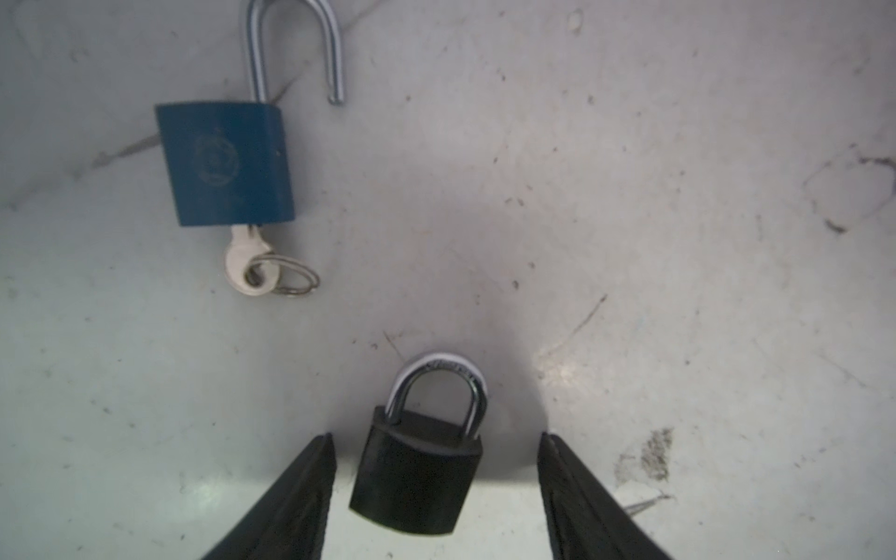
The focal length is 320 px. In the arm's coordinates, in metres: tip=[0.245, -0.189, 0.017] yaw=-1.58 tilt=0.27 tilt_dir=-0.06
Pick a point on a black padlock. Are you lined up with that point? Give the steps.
Black padlock: pixel (421, 456)
Where the gripper would land: (437, 457)
Error right in the image ≈ -0.004 m
Error up in the image ≈ 0.008 m
Image right, in the arm's axes = (cos(yaw), sin(yaw)) = (cos(-1.58), sin(-1.58)) = (-0.009, -1.000)
Image up, in the arm's axes = (-sin(yaw), cos(yaw)) = (1.000, -0.009)
Move = error right × image right + error up × image up = -0.004 × (-0.009, -1.000) + 0.008 × (1.000, -0.009) = (0.008, 0.004) m
Target = tip + move = (0.245, -0.189) + (0.008, 0.004) = (0.253, -0.185) m
Distance to move = √(0.008² + 0.004²) = 0.009 m
Lined up (within 0.02 m)? 0.009 < 0.02, so yes
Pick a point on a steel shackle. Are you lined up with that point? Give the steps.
Steel shackle: pixel (437, 360)
Where the gripper would land: (437, 457)
Error right in the image ≈ 0.001 m
Error up in the image ≈ 0.029 m
Image right, in the arm's axes = (cos(yaw), sin(yaw)) = (cos(-1.58), sin(-1.58)) = (-0.009, -1.000)
Image up, in the arm's axes = (-sin(yaw), cos(yaw)) = (1.000, -0.009)
Move = error right × image right + error up × image up = 0.001 × (-0.009, -1.000) + 0.029 × (1.000, -0.009) = (0.029, -0.001) m
Target = tip + move = (0.245, -0.189) + (0.029, -0.001) = (0.274, -0.190) m
Distance to move = √(0.029² + (-0.001)²) = 0.029 m
Lined up (within 0.02 m)? 0.029 ≥ 0.02, so no
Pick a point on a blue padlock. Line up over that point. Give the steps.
Blue padlock: pixel (222, 138)
Where the gripper would land: (437, 457)
Error right in the image ≈ -0.046 m
Error up in the image ≈ 0.083 m
Image right, in the arm's axes = (cos(yaw), sin(yaw)) = (cos(-1.58), sin(-1.58)) = (-0.009, -1.000)
Image up, in the arm's axes = (-sin(yaw), cos(yaw)) = (1.000, -0.009)
Move = error right × image right + error up × image up = -0.046 × (-0.009, -1.000) + 0.083 × (1.000, -0.009) = (0.083, 0.045) m
Target = tip + move = (0.245, -0.189) + (0.083, 0.045) = (0.328, -0.144) m
Distance to move = √(0.083² + 0.045²) = 0.094 m
Already lined up (within 0.02 m)? 0.094 ≥ 0.02, so no
